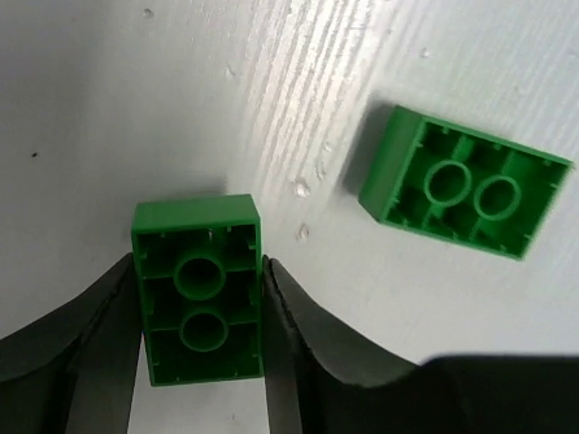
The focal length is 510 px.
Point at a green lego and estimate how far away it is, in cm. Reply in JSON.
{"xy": [453, 183], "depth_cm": 14.3}
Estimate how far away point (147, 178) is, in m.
0.156
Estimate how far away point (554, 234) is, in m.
0.172
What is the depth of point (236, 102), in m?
0.149
